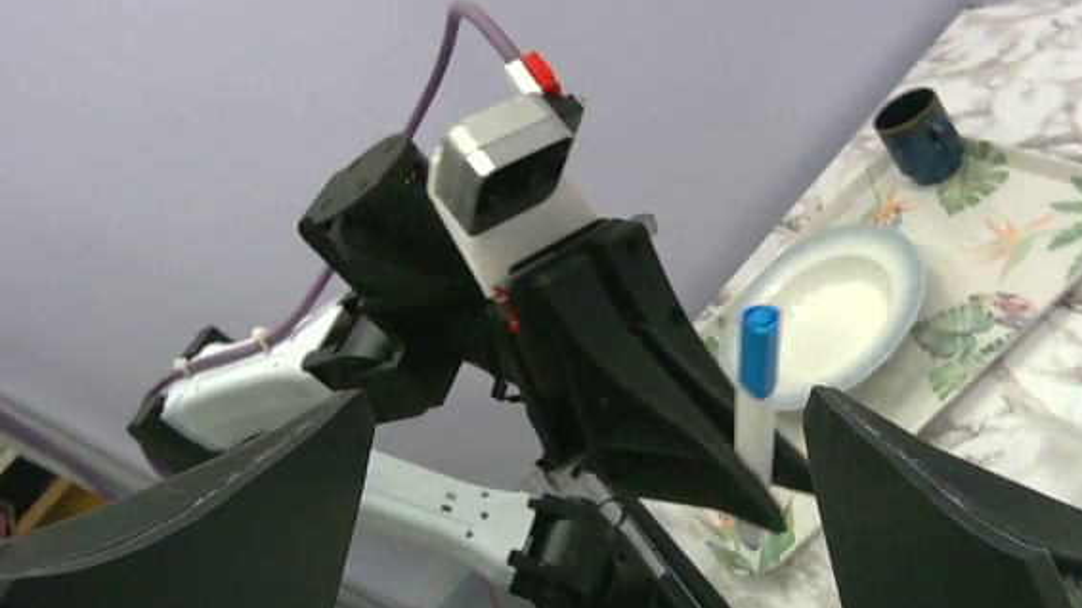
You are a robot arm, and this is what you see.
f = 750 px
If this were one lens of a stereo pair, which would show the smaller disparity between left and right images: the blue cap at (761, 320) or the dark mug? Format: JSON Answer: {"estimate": "the dark mug"}
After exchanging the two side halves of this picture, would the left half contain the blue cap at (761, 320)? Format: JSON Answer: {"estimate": "yes"}
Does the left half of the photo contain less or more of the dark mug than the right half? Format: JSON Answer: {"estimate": "less"}
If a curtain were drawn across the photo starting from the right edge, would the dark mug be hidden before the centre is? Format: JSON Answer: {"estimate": "yes"}
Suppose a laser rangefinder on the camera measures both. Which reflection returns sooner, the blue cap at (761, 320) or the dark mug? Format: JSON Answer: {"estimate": "the blue cap"}
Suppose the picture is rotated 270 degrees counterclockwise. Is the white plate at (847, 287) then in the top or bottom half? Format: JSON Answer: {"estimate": "bottom"}
